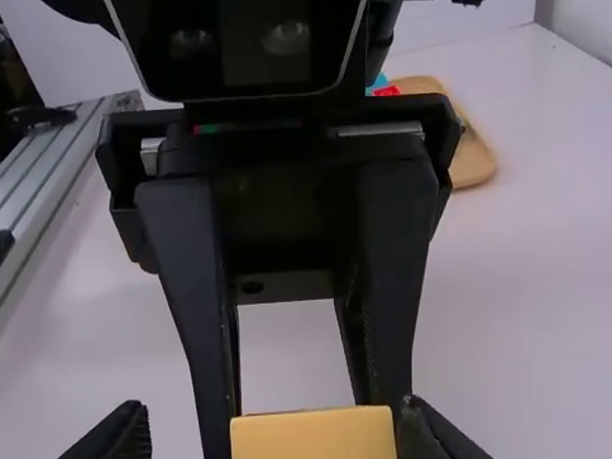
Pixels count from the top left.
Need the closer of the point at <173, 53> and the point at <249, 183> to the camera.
point at <173, 53>

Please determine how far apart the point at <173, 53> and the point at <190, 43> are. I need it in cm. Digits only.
0.4

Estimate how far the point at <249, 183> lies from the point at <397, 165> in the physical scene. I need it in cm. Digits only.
3.7

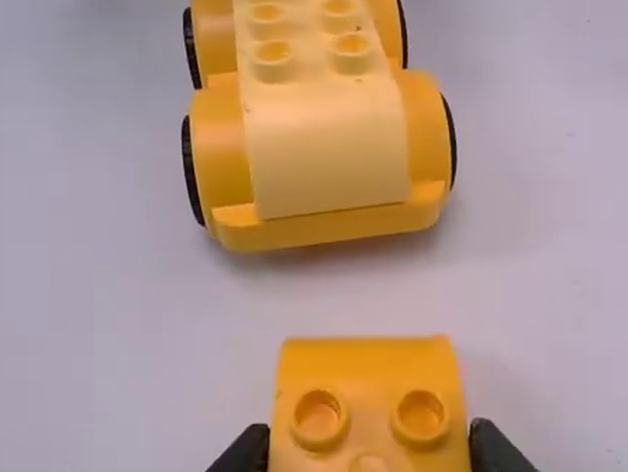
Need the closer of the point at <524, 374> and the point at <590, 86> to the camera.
point at <524, 374>

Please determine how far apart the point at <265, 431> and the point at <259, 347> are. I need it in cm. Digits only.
3.5

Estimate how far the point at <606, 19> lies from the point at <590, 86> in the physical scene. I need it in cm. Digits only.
4.6

